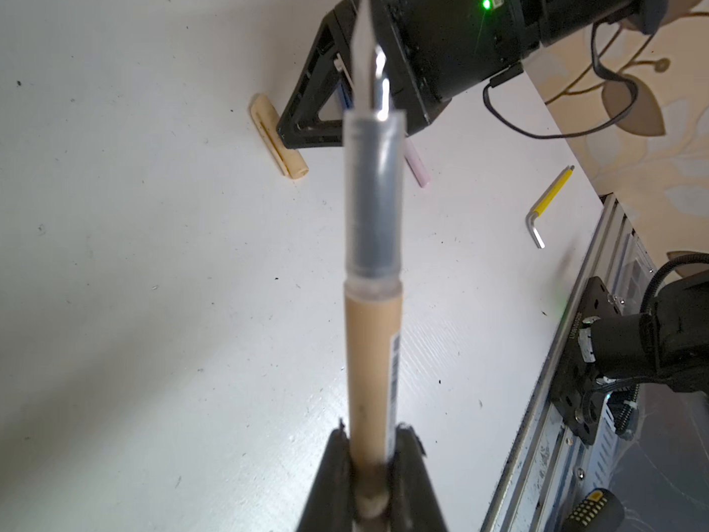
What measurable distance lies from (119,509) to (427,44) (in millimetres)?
248

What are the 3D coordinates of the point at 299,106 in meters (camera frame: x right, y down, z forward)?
(-0.033, -0.092, 0.206)

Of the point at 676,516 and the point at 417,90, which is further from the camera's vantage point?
the point at 676,516

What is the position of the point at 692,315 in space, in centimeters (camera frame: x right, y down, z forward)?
(29.6, 4.0, 27.7)

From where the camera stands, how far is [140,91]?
0.677ft

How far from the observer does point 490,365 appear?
301 millimetres

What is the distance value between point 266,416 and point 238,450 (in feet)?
0.068

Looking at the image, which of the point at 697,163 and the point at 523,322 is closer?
the point at 523,322

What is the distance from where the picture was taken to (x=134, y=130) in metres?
0.199

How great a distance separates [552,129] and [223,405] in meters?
0.548

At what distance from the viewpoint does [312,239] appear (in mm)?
241

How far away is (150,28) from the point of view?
0.714 feet

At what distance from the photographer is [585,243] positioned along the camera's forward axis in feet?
1.489

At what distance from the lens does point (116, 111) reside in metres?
0.197

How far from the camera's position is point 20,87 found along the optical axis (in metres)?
0.178

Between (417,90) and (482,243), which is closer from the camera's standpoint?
(417,90)

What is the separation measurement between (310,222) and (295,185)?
2.8cm
